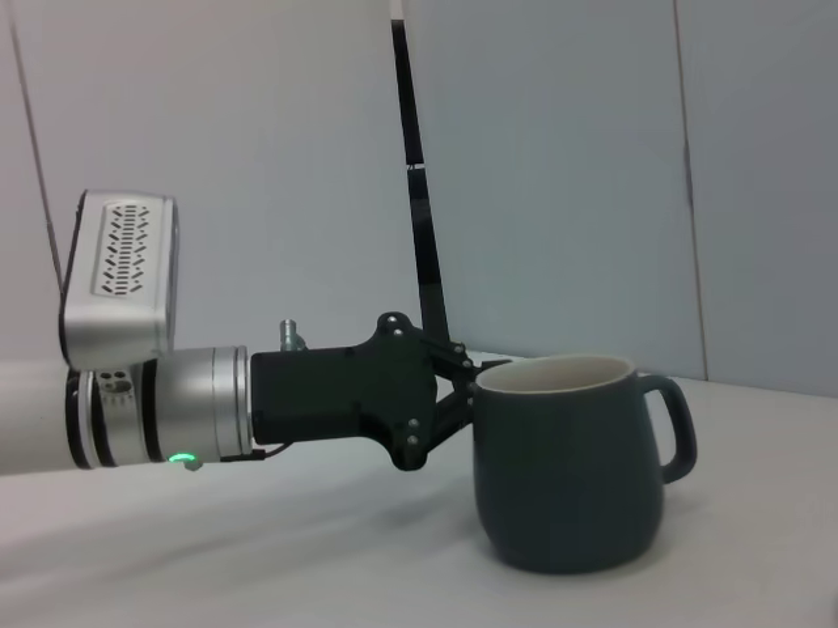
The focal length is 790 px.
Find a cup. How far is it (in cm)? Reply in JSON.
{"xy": [563, 484], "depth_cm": 36.9}
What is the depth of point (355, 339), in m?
0.960
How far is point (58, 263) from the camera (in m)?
0.782
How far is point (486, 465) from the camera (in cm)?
39.4
